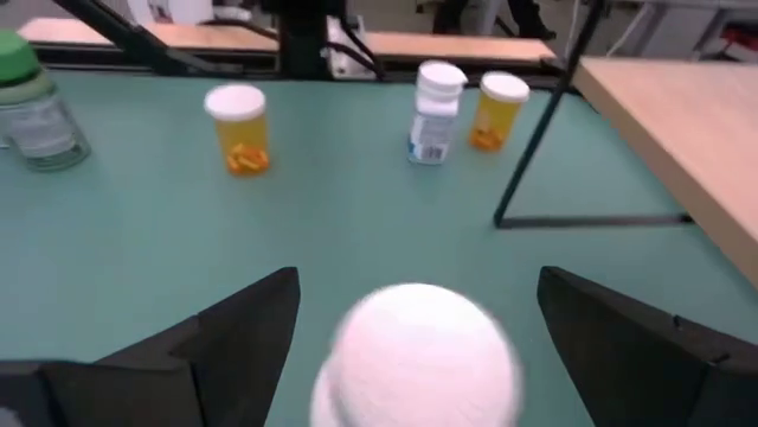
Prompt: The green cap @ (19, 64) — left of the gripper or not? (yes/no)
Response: Yes

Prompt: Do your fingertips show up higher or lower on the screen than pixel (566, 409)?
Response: Higher

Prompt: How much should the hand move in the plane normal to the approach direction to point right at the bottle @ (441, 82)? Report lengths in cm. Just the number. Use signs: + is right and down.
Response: 3.9, -4.7

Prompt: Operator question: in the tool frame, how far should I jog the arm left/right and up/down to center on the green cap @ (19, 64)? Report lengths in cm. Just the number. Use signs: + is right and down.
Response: -26.6, -6.1

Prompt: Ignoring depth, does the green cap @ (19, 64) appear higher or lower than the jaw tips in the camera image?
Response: Higher

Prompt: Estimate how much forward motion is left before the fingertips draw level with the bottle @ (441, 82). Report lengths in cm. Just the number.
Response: 24.3

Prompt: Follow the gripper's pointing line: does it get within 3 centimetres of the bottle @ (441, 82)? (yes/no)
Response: No

